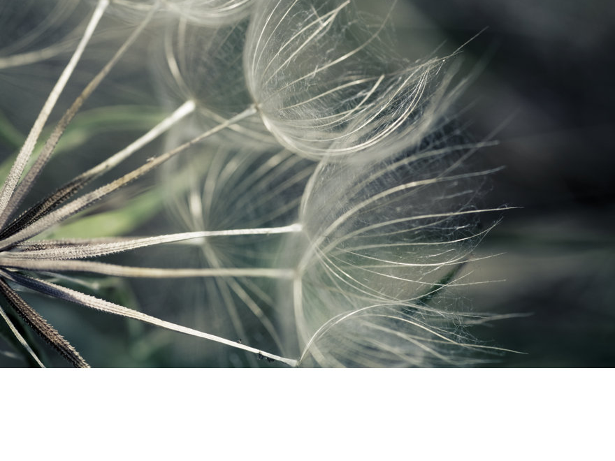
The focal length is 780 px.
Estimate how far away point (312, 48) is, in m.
0.090
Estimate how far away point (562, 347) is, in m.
0.104
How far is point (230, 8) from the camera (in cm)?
9.2
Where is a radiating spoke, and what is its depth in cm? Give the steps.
Pixel: (135, 314)
Endpoints: (10, 276), (295, 364)
Apparent span = √((295 − 10)² + (364 − 276)²) = 298 px
Real span ≈ 3.0 cm
Depth = focal length × real span / apparent span = 780 × 3.0 / 298 = 7.9 cm
